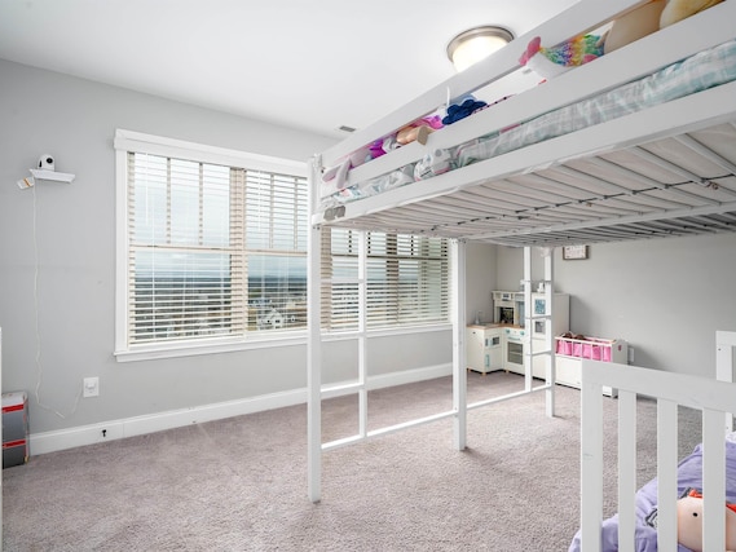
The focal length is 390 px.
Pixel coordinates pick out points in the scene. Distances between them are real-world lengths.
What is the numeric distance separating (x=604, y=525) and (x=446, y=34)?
2.29 metres

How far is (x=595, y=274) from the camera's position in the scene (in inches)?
152

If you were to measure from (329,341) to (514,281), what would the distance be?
2487mm

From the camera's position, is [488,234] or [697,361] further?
[697,361]

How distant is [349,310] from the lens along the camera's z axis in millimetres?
3732

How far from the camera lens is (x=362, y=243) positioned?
2222 mm

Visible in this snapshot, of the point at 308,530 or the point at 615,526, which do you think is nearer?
the point at 615,526

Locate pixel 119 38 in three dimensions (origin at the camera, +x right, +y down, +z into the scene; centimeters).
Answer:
(-137, -131, 215)

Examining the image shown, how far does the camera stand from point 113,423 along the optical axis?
2.65 metres

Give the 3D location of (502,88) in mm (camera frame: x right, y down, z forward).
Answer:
(982, -1367, 2794)

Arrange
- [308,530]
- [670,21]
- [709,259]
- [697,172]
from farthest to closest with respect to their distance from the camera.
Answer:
1. [709,259]
2. [308,530]
3. [697,172]
4. [670,21]

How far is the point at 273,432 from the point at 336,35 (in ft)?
8.41

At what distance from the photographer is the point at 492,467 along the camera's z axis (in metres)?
2.21

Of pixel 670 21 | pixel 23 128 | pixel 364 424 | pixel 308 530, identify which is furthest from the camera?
pixel 23 128

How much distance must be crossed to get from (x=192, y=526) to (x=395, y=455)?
115 cm

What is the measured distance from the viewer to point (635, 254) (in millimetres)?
3583

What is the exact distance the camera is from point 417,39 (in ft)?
7.05

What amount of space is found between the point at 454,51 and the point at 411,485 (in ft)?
7.96

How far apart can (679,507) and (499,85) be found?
8.63ft

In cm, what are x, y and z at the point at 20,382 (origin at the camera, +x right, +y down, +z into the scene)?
(-214, 65, 242)

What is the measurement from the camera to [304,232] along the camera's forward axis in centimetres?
354

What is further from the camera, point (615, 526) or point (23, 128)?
point (23, 128)

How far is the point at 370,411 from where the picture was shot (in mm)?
3148
